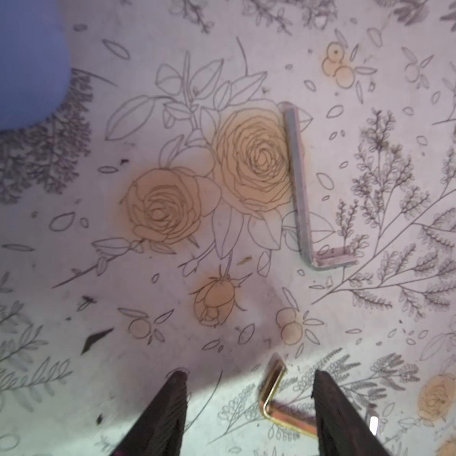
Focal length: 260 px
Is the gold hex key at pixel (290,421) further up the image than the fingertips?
No.
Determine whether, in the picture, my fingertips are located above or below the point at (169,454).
In the picture, the fingertips are above the point at (169,454).
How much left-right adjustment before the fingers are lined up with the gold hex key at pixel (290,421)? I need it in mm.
Probably 19 mm to the right.
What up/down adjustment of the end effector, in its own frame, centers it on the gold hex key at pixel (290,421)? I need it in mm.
The up/down move of the end effector in its own frame that lines it up with the gold hex key at pixel (290,421) is 37 mm down.
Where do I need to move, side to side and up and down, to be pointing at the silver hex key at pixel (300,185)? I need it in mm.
Adjust 21 mm to the right and 59 mm up.
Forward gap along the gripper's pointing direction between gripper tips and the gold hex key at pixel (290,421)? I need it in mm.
Estimated 9 mm.
